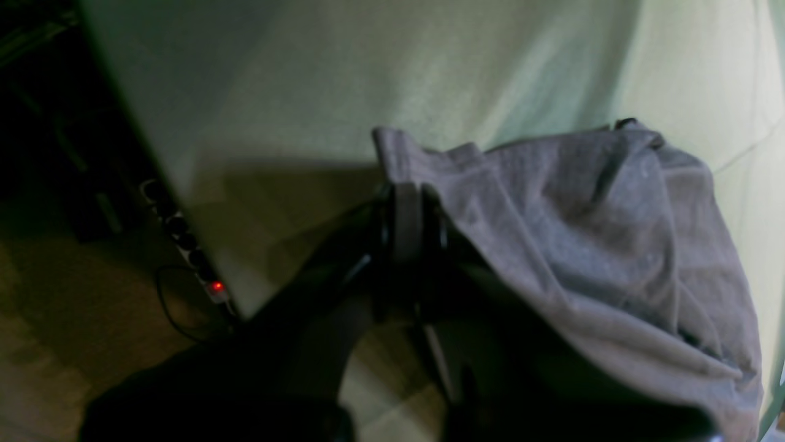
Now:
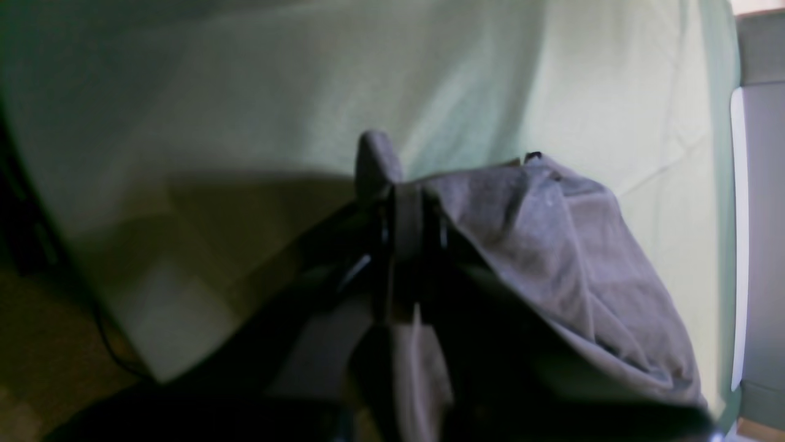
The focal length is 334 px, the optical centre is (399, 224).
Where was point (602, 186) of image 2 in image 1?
[697, 159]
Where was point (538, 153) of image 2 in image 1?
[633, 119]
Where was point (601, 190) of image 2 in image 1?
[696, 164]
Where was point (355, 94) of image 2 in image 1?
[445, 48]
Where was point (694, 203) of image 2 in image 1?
[784, 186]
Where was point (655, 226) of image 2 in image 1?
[743, 209]
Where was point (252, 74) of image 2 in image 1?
[341, 21]
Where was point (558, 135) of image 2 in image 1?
[651, 103]
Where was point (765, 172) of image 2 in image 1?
out of view
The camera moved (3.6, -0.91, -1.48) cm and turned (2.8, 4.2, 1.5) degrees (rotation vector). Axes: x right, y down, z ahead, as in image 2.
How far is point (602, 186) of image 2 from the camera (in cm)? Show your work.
Match in image 1: (697, 159)
Lens distortion: small
Without the rotation = (697, 159) rotated by (-2.8, -4.2, -1.5) degrees = (652, 172)
Parallax in x = 652 - 602 = 50 px
Pixels from centre = 652 - 399 = 253 px
Depth = (focal length * move right - pixels from centre * move ahead) / parallax = (334 * 3.6 - 253 * (-1.48)) / 50 = (1202.4 - (-374.44)) / 50 = 1576.84 / 50 = 31.5 cm
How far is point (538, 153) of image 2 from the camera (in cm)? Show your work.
Match in image 1: (633, 119)
Lens distortion: small
Without the rotation = (633, 119) rotated by (-2.8, -4.2, -1.5) degrees = (593, 136)
Parallax in x = 593 - 538 = 55 px
Pixels from centre = 593 - 399 = 194 px
Depth = (focal length * move right - pixels from centre * move ahead) / parallax = (334 * 3.6 - 194 * (-1.48)) / 55 = (1202.4 - (-287.12)) / 55 = 1489.52 / 55 = 27.1 cm
